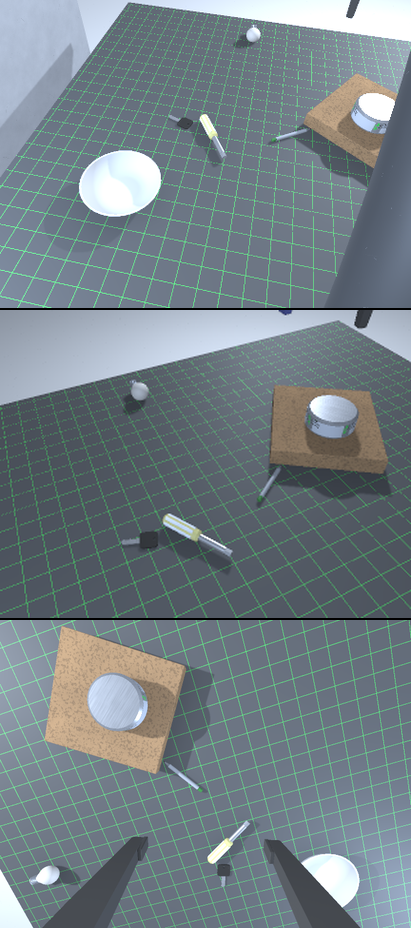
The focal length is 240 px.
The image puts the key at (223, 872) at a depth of 18.9 inches.
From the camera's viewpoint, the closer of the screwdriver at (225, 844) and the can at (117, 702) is the can.
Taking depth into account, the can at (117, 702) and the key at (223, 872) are 14.8 inches apart.
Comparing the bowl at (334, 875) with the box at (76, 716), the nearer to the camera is the box.
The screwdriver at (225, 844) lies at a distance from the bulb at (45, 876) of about 14.0 inches.
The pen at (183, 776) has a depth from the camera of 17.1 inches.
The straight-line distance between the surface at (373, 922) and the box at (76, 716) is 28.2 inches.
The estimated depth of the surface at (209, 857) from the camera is 18.3 inches.
